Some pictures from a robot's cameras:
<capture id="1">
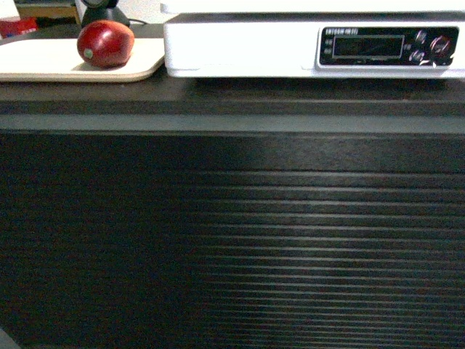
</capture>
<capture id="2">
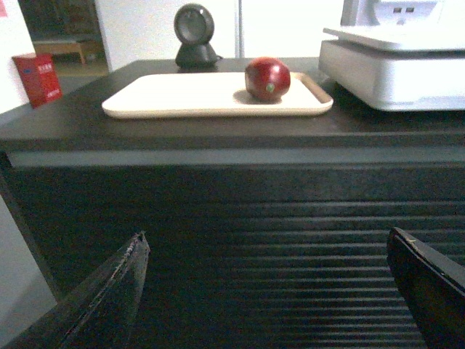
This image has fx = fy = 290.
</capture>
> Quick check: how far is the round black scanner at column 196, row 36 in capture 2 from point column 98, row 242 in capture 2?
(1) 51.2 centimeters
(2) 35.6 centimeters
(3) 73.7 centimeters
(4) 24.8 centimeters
1
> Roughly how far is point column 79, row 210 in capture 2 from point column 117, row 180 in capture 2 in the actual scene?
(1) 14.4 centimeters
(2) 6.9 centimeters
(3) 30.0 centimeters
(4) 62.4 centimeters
2
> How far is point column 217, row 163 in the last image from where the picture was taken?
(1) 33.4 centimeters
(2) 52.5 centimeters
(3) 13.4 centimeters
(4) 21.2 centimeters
1
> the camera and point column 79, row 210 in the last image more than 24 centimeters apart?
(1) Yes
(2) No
1
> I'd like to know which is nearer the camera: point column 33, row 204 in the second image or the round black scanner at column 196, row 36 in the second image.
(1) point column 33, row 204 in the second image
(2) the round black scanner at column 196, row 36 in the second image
1
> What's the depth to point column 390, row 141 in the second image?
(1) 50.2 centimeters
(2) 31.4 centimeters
2
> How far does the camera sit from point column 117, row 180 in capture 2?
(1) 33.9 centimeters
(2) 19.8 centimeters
1
